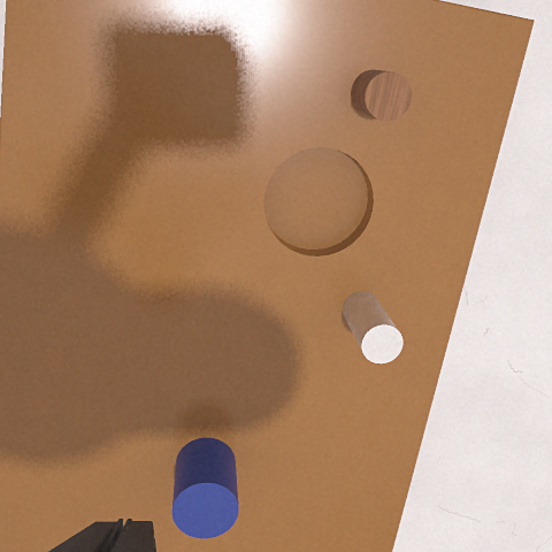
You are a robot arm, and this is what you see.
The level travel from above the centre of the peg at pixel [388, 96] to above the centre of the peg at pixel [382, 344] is 6.7 cm.
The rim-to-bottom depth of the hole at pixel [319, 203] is 0.7 cm.
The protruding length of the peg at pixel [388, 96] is 1.9 cm.
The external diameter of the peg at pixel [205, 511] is 2.0 cm.
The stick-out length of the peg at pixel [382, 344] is 2.8 cm.
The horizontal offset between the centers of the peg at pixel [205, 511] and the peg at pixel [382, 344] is 7.4 cm.
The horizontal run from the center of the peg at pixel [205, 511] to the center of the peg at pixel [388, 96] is 13.1 cm.
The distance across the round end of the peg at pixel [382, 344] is 1.2 cm.
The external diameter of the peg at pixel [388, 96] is 1.3 cm.
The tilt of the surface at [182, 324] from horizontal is 0 deg.
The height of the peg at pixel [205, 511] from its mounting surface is 2.5 cm.
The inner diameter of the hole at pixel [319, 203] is 3.3 cm.
